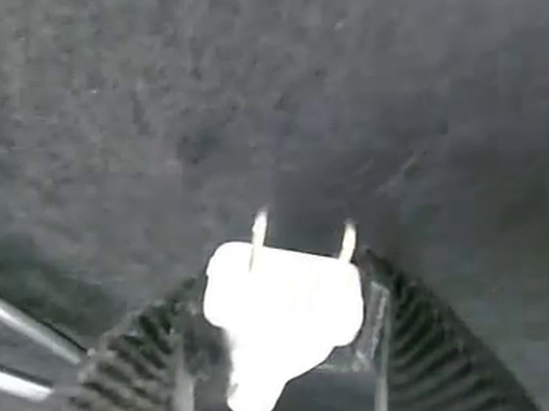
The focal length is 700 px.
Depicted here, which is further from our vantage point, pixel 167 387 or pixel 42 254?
pixel 42 254

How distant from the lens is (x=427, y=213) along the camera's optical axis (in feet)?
0.428

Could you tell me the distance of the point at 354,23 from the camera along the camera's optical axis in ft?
0.371

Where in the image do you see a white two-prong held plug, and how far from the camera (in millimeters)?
[280,308], 119 millimeters

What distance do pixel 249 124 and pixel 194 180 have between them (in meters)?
0.016

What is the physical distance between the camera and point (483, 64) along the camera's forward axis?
0.375 feet

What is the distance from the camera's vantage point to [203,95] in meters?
0.123

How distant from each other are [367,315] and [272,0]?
0.180 ft

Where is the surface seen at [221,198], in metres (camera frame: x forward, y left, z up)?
(0.134, 0.010, 0.001)

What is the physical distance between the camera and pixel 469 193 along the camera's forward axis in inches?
5.01

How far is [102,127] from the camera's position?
5.05 inches

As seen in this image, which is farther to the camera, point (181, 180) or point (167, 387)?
point (181, 180)

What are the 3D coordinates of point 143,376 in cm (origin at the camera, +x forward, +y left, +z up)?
(10.2, 1.9, -2.4)

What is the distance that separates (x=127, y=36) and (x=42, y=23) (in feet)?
0.047

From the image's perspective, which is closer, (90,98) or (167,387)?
(167,387)

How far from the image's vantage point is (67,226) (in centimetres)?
14.0

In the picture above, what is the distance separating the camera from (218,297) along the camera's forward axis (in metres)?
0.119

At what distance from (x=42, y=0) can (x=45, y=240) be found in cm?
4.8
